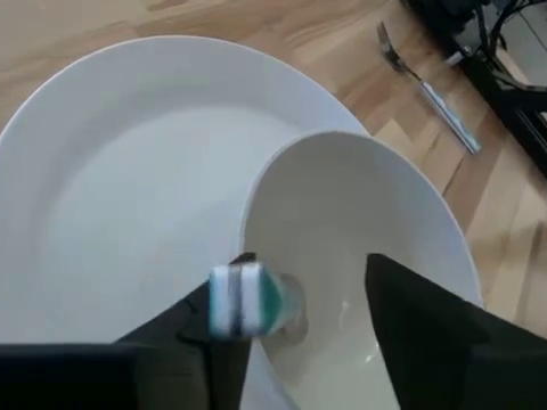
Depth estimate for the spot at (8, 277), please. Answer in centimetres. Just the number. 15.5
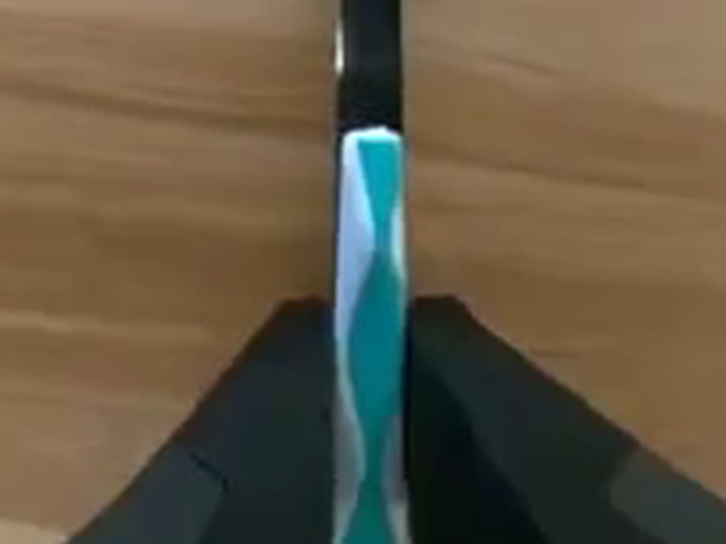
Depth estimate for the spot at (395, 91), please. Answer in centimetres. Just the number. 10.0
